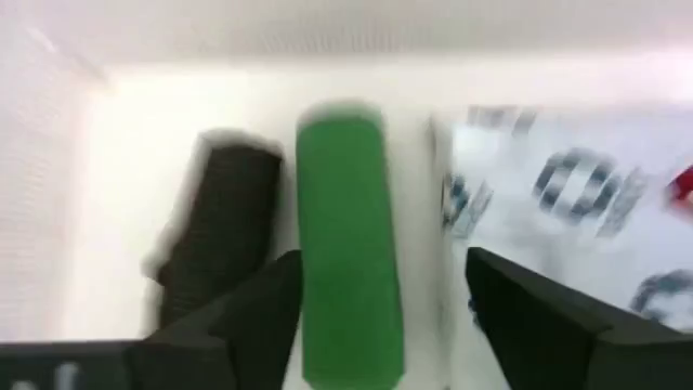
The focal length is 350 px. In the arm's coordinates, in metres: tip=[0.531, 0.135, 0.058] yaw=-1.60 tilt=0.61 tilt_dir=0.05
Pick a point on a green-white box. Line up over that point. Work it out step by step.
Green-white box: at (347, 244)
Spot straight below the gripper: (381, 263)
Error right in the image ≈ -0.011 m
Error up in the image ≈ 0.007 m
Image right, in the arm's axes = (cos(yaw), sin(yaw)) = (cos(-1.60), sin(-1.60)) = (-0.029, -1.000)
Image up, in the arm's axes = (-sin(yaw), cos(yaw)) = (1.000, -0.029)
Move = error right × image right + error up × image up = -0.011 × (-0.029, -1.000) + 0.007 × (1.000, -0.029) = (0.007, 0.011) m
Goal = tip + move = (0.531, 0.135) + (0.007, 0.011) = (0.538, 0.146) m
Distance to move = √(0.007² + 0.011²) = 0.013 m
Already lined up (within 0.02 m)? 0.013 < 0.02, so yes
